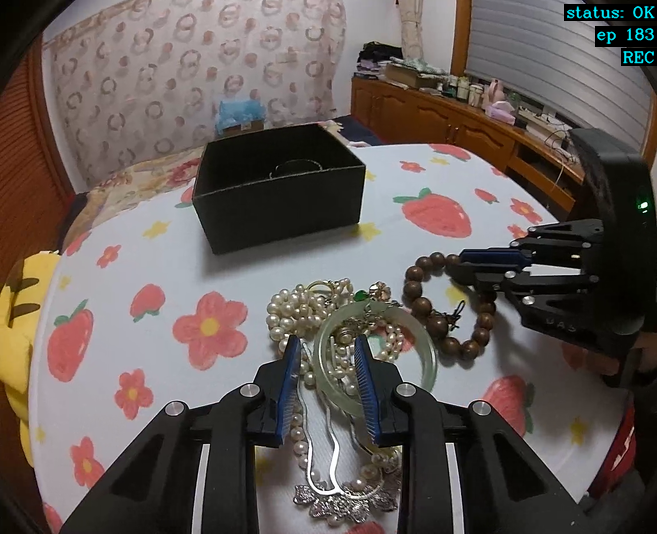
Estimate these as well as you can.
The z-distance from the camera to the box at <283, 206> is 18 centimeters.
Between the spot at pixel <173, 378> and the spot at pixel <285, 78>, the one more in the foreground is the spot at pixel <173, 378>.
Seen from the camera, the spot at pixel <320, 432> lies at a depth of 11 centimeters.
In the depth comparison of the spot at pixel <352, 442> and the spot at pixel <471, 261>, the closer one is the spot at pixel <352, 442>.
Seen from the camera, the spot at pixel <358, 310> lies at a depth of 15 centimeters.
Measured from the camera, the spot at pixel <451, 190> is 27 centimeters away.
